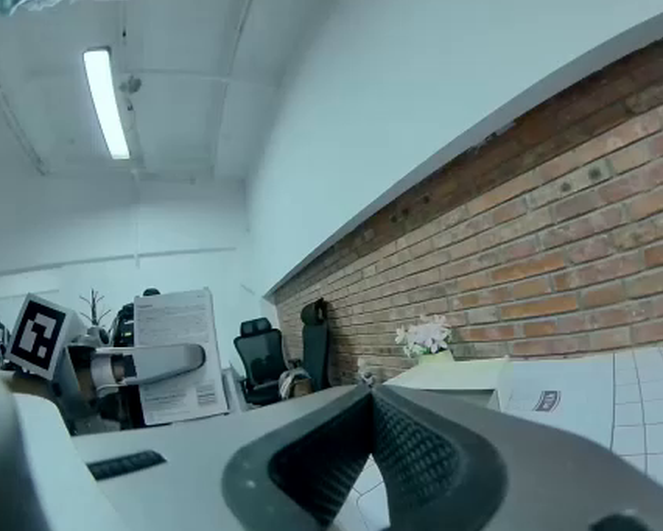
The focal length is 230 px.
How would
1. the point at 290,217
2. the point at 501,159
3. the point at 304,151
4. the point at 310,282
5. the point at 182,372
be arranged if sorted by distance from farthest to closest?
1. the point at 310,282
2. the point at 290,217
3. the point at 304,151
4. the point at 501,159
5. the point at 182,372

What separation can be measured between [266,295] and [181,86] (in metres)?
2.45

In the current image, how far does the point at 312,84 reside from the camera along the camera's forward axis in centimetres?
135.4

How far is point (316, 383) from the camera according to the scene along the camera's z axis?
1419mm

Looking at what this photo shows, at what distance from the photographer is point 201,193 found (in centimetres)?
320.5

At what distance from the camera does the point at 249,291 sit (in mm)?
3177

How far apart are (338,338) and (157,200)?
3.17m

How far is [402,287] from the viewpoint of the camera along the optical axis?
1.00 meters

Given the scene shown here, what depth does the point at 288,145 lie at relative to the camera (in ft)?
5.72

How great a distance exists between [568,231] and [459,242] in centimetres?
35.0

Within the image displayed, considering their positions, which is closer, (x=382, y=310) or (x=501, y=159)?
(x=501, y=159)

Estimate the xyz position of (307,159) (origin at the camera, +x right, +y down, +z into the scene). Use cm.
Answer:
(-16.5, -67.8, 145.4)

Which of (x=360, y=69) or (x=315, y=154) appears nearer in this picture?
(x=360, y=69)

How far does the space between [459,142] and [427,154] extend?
0.354 ft

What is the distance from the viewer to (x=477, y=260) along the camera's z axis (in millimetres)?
677

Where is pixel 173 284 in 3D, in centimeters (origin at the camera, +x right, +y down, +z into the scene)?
(-203.5, 22.3, 280.1)

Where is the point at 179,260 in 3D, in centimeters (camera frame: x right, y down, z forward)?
(-200.2, -7.2, 290.2)

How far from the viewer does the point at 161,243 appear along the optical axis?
2.84 m

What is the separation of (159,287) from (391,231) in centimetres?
302.0

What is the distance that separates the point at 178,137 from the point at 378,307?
3.02m

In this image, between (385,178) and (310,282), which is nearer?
(385,178)

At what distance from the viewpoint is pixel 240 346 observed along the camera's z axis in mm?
2495

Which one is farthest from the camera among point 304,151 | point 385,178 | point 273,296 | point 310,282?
point 273,296
